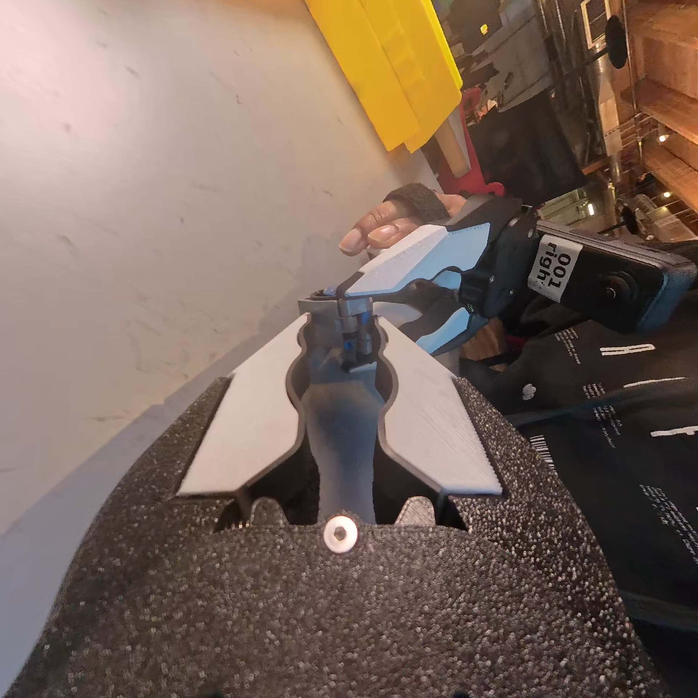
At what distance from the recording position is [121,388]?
0.097 meters

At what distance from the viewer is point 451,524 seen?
0.065 metres

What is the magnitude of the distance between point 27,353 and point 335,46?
0.444 m

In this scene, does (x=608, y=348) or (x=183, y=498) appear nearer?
(x=183, y=498)

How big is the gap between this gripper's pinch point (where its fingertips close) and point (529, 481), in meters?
0.106

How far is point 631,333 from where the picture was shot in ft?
0.543

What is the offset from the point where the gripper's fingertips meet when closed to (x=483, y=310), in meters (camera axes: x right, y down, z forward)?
(0.096, -0.013, 0.056)

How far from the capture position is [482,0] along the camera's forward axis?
11.012 feet

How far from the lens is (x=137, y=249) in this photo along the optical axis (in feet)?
0.375

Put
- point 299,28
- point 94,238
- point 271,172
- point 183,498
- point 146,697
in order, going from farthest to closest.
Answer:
point 299,28, point 271,172, point 94,238, point 183,498, point 146,697

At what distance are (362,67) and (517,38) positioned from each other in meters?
5.895

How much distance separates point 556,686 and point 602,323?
0.200 metres

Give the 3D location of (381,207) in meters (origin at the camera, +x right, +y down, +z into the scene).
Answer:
(0.020, -0.085, 0.177)

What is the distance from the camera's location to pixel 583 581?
50mm

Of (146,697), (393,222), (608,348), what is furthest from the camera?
(608,348)

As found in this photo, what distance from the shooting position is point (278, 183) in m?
0.196

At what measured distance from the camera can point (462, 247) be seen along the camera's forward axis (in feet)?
0.529

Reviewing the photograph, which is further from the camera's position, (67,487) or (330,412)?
(330,412)

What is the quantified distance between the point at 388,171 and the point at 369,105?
81mm

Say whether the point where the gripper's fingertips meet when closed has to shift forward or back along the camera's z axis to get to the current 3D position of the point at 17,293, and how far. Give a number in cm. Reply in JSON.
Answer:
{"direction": "back", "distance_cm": 6.8}

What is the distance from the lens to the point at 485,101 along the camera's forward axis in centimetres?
410.7

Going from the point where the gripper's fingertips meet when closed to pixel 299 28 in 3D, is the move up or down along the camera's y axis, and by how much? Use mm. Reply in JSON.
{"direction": "up", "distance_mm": 308}

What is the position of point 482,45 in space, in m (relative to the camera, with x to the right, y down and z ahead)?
(1.733, -3.950, 3.808)

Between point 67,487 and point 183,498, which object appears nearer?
point 183,498

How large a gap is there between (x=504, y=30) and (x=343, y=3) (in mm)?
5800

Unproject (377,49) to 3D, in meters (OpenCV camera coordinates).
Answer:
(0.032, -0.337, 0.329)

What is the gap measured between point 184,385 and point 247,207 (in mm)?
109
